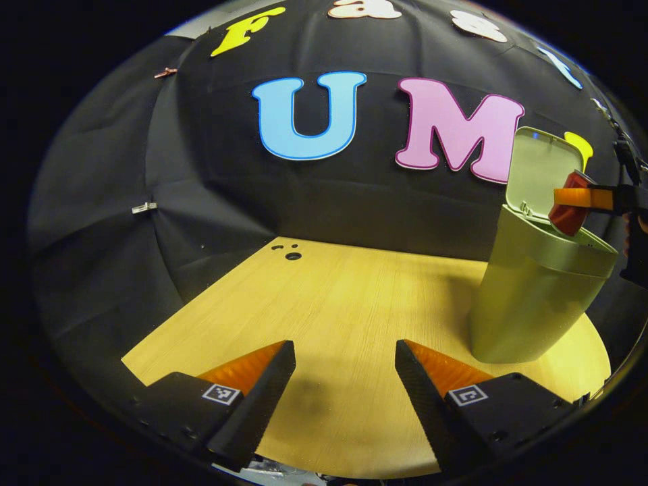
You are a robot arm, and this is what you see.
the spot at (166, 252) vs the spot at (381, 167) nearer ... the spot at (381, 167)
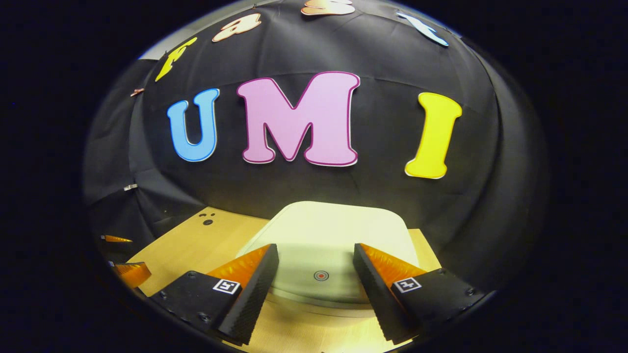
the spot at (254, 72) vs the spot at (209, 256) nearer ... the spot at (254, 72)
